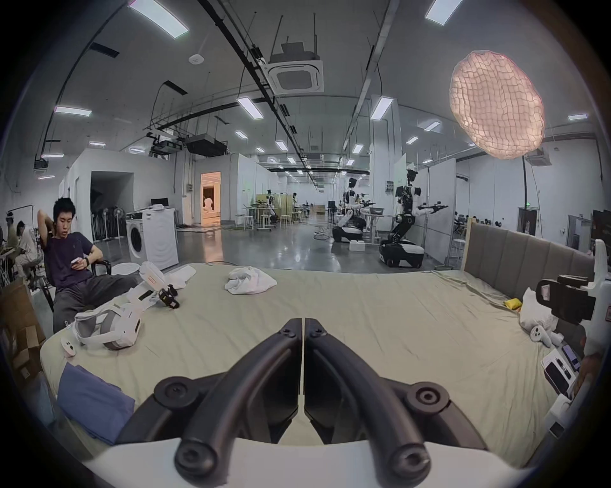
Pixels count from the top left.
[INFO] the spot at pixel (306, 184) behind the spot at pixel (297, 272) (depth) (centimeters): 602
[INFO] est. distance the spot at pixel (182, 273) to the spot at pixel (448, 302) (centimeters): 133
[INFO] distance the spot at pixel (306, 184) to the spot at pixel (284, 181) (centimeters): 91
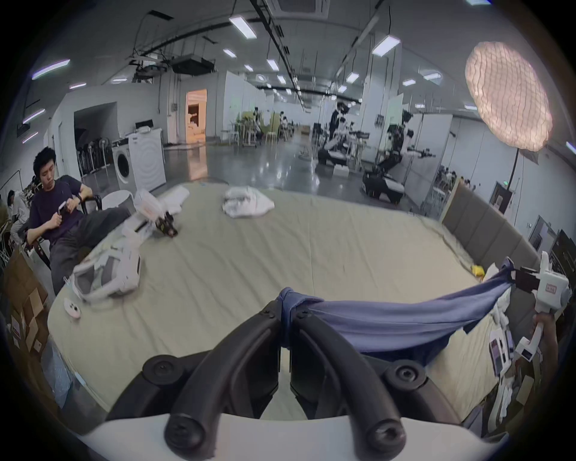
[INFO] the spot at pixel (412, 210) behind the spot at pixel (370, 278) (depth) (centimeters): 183
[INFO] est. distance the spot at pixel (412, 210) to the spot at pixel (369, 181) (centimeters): 90
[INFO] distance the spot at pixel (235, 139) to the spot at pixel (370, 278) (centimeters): 623
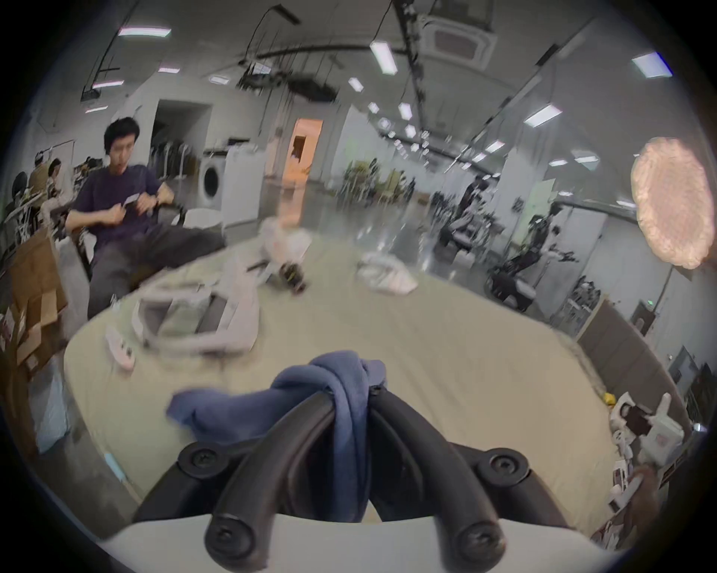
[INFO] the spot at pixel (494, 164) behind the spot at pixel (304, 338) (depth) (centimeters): 471
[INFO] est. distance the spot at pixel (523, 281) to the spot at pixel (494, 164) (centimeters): 533
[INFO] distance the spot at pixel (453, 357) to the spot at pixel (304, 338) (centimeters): 40
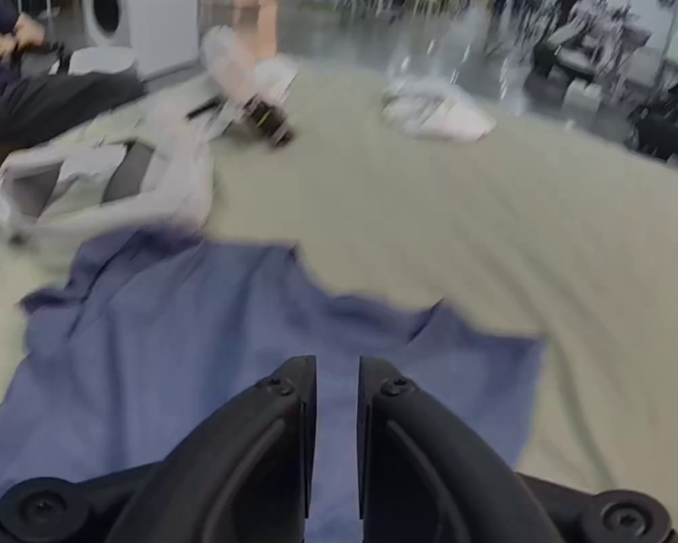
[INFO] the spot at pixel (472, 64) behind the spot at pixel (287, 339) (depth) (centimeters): 294
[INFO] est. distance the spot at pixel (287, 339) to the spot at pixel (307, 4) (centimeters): 614
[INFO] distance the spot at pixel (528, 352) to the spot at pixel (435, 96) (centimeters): 56
